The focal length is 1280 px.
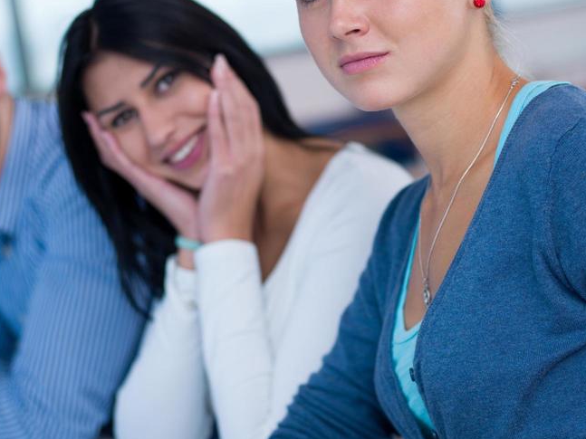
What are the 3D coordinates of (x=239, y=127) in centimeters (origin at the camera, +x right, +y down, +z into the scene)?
(-8, -13, 185)

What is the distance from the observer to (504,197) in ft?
3.90

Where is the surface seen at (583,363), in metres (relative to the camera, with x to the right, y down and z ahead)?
(0.26, 0.13, 1.17)

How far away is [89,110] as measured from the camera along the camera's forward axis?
1.93 meters

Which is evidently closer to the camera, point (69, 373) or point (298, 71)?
point (69, 373)

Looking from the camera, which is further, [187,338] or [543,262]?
[187,338]

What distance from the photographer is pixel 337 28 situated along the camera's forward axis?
1.27 meters

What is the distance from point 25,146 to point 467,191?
3.64ft

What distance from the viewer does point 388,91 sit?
4.21 ft

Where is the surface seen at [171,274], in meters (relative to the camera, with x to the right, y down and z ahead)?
(-0.18, 0.08, 1.84)

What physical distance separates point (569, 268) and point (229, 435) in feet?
2.18

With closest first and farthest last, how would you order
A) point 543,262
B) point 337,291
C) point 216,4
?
1. point 543,262
2. point 337,291
3. point 216,4

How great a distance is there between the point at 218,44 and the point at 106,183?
0.92ft

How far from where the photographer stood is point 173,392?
5.79ft

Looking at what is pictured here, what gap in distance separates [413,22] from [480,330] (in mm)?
316

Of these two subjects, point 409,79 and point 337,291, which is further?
point 337,291

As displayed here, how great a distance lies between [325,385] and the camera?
4.91ft

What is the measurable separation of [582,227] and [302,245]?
68 cm

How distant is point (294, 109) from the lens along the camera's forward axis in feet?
22.3

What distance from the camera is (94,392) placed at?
6.18 feet

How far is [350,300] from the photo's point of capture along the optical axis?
167 centimetres

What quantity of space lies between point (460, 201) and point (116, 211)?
0.78 m

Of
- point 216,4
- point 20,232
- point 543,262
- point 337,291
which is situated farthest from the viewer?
point 216,4
